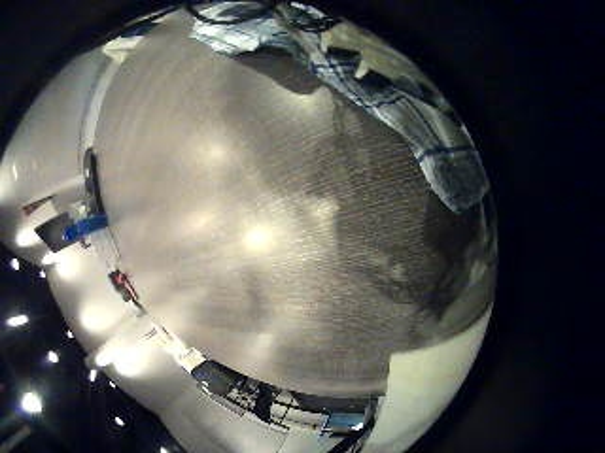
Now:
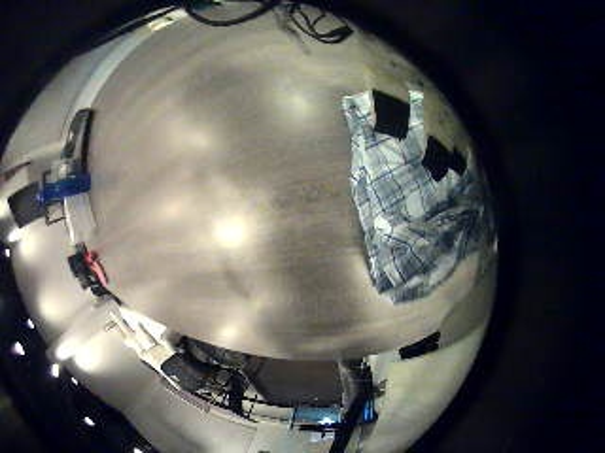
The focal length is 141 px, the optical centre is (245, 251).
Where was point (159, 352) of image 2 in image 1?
[194, 357]
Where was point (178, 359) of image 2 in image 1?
[208, 365]
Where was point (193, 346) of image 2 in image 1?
hidden
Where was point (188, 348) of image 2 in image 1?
hidden
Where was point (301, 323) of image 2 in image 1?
[271, 360]
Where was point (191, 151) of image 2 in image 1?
[144, 202]
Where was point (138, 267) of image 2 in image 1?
[150, 290]
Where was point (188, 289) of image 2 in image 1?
[180, 313]
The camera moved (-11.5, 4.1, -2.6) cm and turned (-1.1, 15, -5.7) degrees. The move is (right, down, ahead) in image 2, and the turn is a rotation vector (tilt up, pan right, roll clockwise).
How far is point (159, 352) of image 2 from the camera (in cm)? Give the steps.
Same point in image 1: (194, 357)
Lens distortion: too large to triangulate
Estimated depth ~ 139.2 cm
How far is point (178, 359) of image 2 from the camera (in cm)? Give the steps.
Same point in image 1: (208, 365)
Lens distortion: too large to triangulate
Estimated depth ~ 90.9 cm
